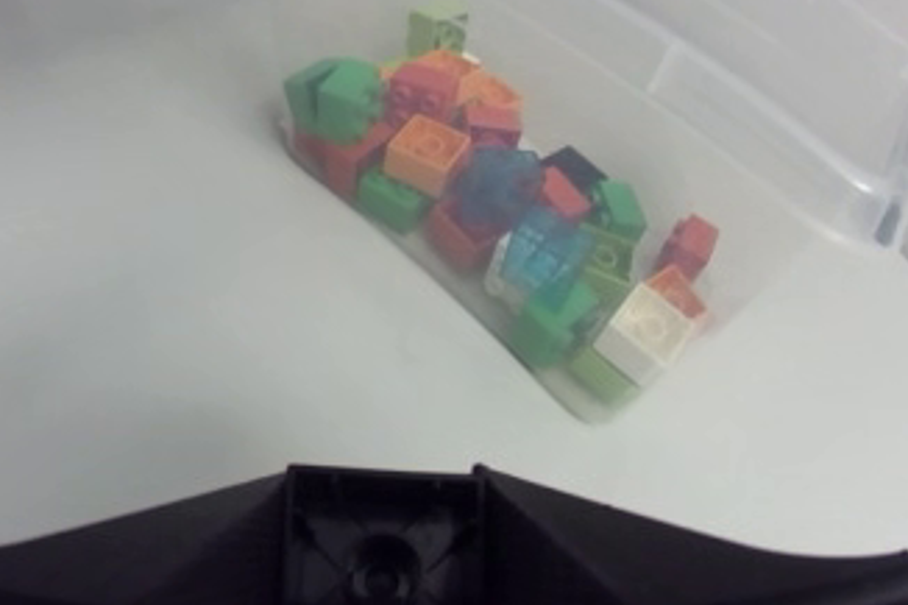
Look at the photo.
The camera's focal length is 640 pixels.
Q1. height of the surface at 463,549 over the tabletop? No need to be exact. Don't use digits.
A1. Fourteen centimetres.

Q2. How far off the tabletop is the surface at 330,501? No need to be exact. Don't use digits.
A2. Fourteen centimetres.

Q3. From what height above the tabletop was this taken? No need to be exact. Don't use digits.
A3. Twenty-four centimetres.

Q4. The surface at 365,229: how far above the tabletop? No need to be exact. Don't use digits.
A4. Zero centimetres.

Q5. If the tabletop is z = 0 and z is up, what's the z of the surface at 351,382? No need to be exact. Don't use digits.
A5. Zero centimetres.

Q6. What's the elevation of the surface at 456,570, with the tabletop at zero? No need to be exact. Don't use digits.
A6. Fourteen centimetres.

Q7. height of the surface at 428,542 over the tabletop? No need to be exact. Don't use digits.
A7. Fourteen centimetres.

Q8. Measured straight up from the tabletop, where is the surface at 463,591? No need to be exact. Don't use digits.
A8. Fourteen centimetres.

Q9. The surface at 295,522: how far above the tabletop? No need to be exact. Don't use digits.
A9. Fourteen centimetres.

